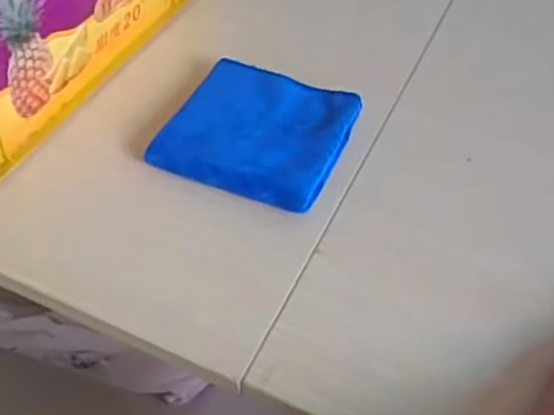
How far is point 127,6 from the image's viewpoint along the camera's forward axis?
2.316 feet

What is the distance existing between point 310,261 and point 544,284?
0.205 m

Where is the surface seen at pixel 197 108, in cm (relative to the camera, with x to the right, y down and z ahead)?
(-7.9, -9.9, 65.0)

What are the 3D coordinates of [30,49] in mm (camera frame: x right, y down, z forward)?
(-218, -140, 585)

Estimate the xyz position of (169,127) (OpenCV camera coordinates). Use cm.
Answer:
(-10.5, -7.7, 63.5)

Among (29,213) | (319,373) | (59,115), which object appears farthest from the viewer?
(59,115)

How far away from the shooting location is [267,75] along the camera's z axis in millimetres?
687

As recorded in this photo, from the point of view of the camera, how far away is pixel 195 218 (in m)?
0.618

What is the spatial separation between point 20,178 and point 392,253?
346 millimetres

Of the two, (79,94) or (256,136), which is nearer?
(256,136)

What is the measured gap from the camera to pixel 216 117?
25.32 inches

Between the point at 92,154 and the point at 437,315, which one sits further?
the point at 92,154

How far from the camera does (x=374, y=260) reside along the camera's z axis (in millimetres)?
556

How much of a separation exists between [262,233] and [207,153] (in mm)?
93

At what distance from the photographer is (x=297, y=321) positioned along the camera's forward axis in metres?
0.521

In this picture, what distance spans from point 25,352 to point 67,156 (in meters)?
0.702

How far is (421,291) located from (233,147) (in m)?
0.224

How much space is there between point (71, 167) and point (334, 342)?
30.1cm

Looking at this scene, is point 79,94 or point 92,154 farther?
point 79,94

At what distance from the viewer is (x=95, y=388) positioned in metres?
1.194

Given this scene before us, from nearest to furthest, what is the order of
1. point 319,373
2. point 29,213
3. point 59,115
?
1. point 319,373
2. point 29,213
3. point 59,115

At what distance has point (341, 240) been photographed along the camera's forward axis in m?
0.578

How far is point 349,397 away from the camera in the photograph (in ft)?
1.575
